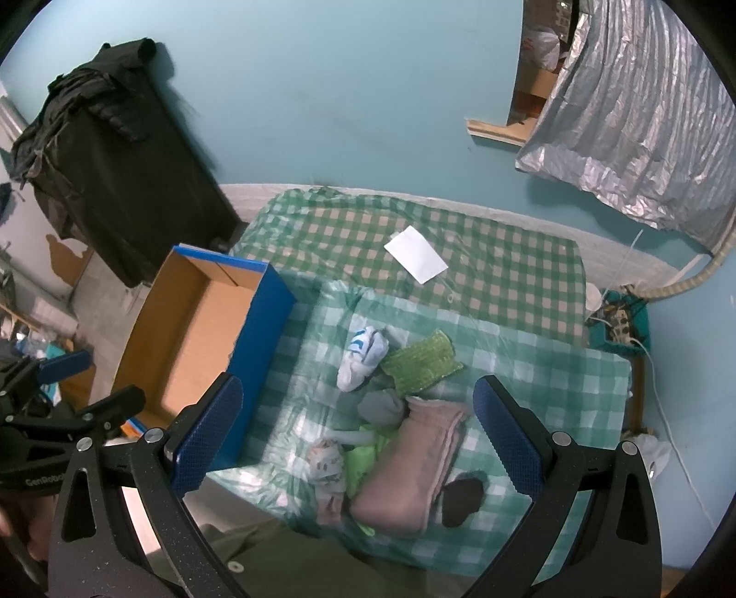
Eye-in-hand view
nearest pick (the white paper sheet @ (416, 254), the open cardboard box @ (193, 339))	The open cardboard box
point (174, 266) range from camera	0.440 meters
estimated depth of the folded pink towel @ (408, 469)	0.291 meters
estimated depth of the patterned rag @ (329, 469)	0.303 meters
